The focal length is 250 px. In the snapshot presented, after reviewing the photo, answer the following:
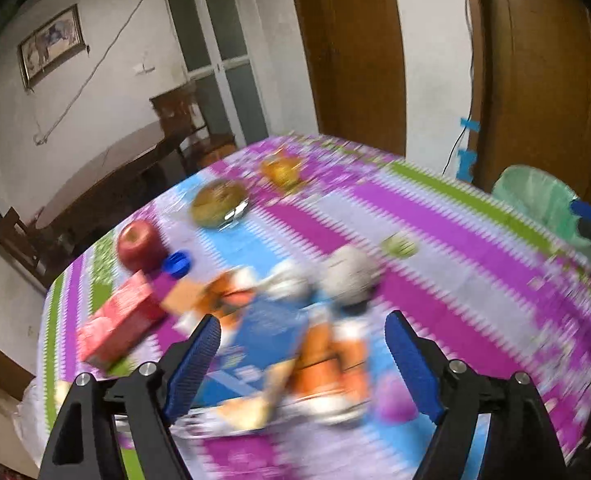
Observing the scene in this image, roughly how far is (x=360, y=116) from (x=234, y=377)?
2242 mm

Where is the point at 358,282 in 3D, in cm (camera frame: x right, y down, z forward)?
(5.5, 3.7, 21.0)

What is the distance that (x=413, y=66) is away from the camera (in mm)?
1104

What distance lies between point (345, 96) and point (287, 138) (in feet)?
5.738

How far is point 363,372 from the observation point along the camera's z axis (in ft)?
0.545

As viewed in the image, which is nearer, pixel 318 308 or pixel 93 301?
pixel 318 308

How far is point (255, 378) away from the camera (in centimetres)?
15.1

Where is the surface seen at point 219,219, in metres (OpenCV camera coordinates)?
(-0.113, -0.031, 0.361)

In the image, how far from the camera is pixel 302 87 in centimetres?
200.1

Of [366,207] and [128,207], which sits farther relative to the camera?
[128,207]

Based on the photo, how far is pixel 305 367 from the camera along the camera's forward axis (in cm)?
15.9

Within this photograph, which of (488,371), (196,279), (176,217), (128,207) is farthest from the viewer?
(128,207)

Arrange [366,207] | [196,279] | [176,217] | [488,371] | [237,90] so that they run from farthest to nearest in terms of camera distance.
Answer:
[237,90], [176,217], [366,207], [196,279], [488,371]

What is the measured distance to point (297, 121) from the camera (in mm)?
2371

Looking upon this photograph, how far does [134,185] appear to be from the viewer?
1036mm

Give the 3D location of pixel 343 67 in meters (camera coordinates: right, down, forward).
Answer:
(0.386, -1.471, 1.743)

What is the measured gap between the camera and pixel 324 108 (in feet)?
6.703

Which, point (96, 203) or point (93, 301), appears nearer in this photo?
point (93, 301)

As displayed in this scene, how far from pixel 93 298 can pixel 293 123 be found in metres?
2.518

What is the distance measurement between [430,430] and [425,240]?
209mm

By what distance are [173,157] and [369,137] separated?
1.725 m

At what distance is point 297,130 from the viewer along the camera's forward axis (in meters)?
2.472

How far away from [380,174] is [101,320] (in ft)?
1.505
